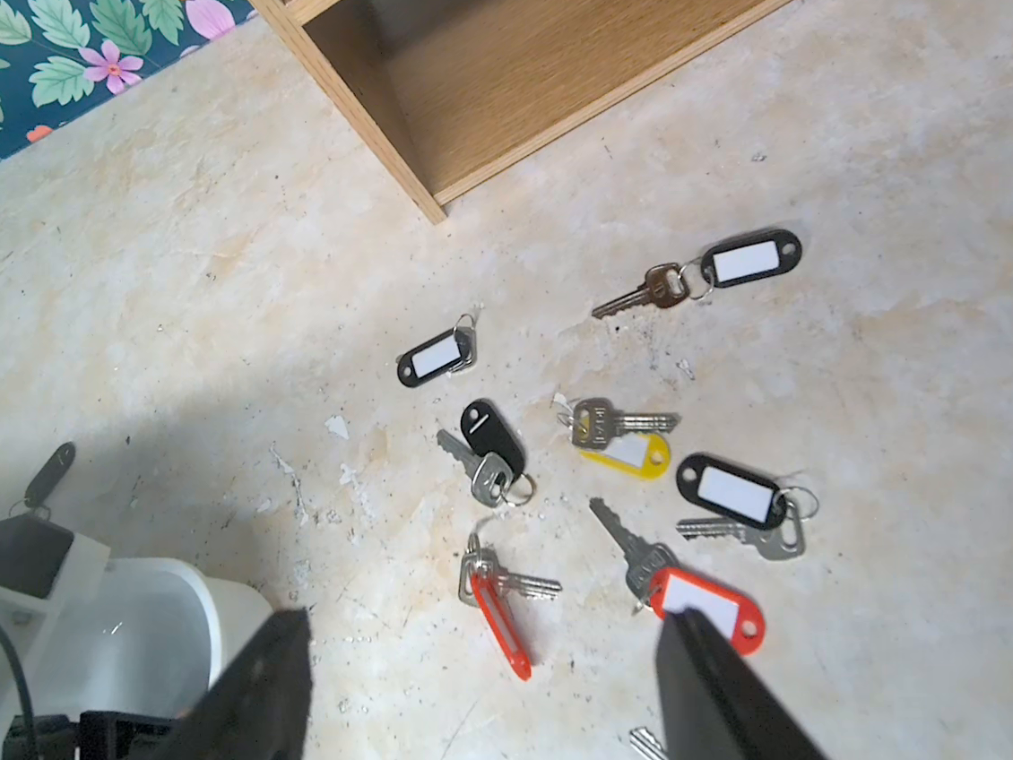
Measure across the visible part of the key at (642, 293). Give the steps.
True size ≈ 5.1 cm
Endpoints: (591, 311), (683, 279)
Size in the image = √((683 - 591)² + (311 - 279)²) = 97 px
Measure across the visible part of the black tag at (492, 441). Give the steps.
True size ≈ 4.7 cm
Endpoints: (466, 407), (519, 477)
Size in the image = √((519 - 466)² + (477 - 407)²) = 88 px
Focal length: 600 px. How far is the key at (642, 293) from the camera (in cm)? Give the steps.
Depth = focal length × true size / size in the image = 600 × 5.1 / 97 = 31.5 cm
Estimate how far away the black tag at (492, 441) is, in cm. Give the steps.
Depth = focal length × true size / size in the image = 600 × 4.7 / 88 = 32.0 cm
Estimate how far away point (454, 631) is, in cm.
30.2
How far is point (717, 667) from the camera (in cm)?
8.1
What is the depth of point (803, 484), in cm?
27.1
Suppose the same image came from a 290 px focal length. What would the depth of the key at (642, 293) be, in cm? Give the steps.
Depth = focal length × true size / size in the image = 290 × 5.1 / 97 = 15.2 cm
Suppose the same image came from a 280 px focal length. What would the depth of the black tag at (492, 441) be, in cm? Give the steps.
Depth = focal length × true size / size in the image = 280 × 4.7 / 88 = 15.0 cm
